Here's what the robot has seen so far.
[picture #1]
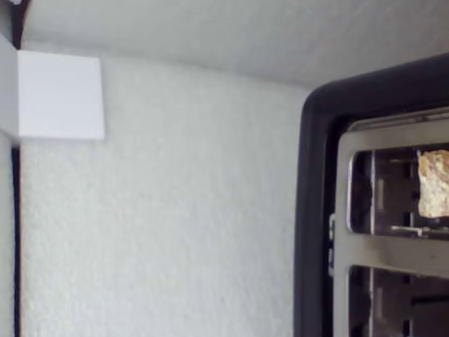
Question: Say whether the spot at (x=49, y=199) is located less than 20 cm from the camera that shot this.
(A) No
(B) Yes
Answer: (A)

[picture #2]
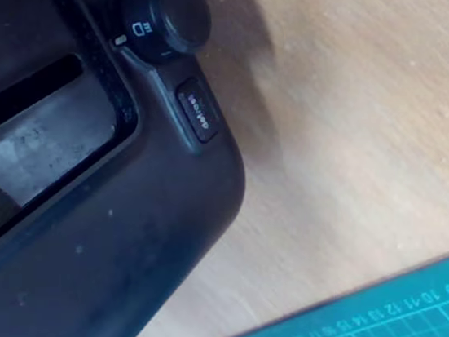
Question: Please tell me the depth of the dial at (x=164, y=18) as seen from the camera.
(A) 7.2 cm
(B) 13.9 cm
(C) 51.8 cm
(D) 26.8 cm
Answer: (D)

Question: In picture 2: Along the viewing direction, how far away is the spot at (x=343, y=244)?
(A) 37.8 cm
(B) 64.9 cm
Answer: (A)

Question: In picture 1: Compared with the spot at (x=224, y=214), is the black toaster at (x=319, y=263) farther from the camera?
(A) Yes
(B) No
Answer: (B)

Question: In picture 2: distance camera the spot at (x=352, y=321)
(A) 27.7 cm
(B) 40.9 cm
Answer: (B)

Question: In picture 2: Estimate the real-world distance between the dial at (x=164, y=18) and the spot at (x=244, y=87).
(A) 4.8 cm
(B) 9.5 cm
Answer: (B)

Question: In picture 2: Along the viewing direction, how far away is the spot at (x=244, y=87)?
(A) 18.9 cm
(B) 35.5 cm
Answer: (B)

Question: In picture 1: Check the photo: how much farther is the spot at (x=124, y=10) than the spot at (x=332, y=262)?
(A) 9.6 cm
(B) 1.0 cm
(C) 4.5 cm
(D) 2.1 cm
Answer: (A)

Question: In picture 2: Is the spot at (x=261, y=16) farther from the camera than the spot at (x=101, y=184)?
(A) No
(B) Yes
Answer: (B)

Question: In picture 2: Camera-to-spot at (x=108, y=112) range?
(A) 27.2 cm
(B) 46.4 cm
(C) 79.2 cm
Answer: (A)

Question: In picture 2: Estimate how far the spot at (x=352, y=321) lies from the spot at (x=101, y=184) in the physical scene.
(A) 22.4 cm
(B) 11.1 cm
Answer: (A)

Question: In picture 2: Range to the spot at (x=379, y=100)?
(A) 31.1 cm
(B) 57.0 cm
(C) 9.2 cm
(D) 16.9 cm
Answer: (A)

